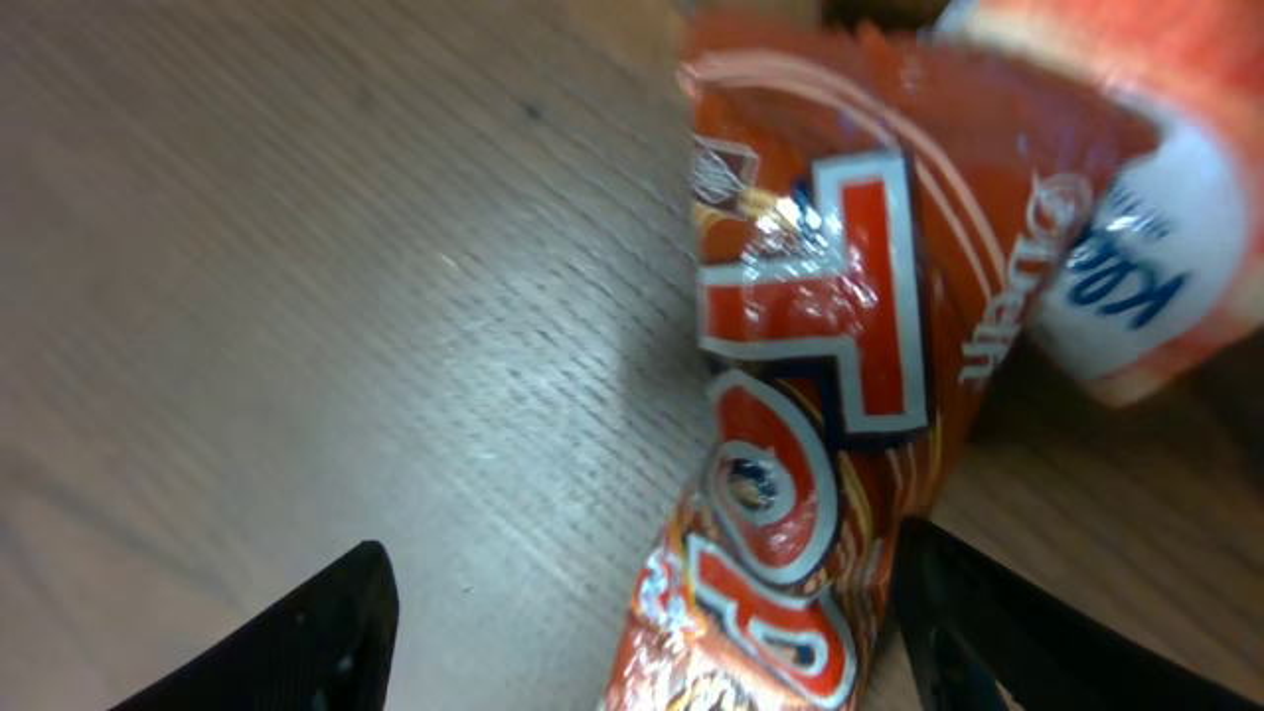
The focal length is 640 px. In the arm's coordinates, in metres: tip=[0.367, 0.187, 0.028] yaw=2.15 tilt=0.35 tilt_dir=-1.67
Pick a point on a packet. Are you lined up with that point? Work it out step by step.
Packet: pixel (1152, 303)
Spot straight below the gripper: (677, 487)
Gap right in the image ≈ 0.062 m
Gap up in the image ≈ 0.044 m
Image right, in the arm's axes = (cos(yaw), sin(yaw)) = (cos(2.15), sin(2.15)) = (-0.547, 0.837)
Image up, in the arm's axes = (-sin(yaw), cos(yaw)) = (-0.837, -0.547)
Move = gap right × image right + gap up × image up = 0.062 × (-0.547, 0.837) + 0.044 × (-0.837, -0.547) = (-0.071, 0.028) m
Goal = tip + move = (0.367, 0.187) + (-0.071, 0.028) = (0.296, 0.215) m
Length of the move = √((-0.071)² + 0.028²) = 0.076 m
Lined up (within 0.02 m)? 0.076 ≥ 0.02, so no
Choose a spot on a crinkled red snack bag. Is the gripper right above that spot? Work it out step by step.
Crinkled red snack bag: pixel (905, 164)
Spot straight below the gripper: (677, 487)
Gap right in the image ≈ 0.033 m
Gap up in the image ≈ 0.060 m
Image right, in the arm's axes = (cos(yaw), sin(yaw)) = (cos(2.15), sin(2.15)) = (-0.547, 0.837)
Image up, in the arm's axes = (-sin(yaw), cos(yaw)) = (-0.837, -0.547)
Move = gap right × image right + gap up × image up = 0.033 × (-0.547, 0.837) + 0.060 × (-0.837, -0.547) = (-0.068, -0.005) m
Goal = tip + move = (0.367, 0.187) + (-0.068, -0.005) = (0.299, 0.182) m
Length of the move = √((-0.068)² + (-0.005)²) = 0.068 m
Lined up (within 0.02 m)? 0.068 ≥ 0.02, so no
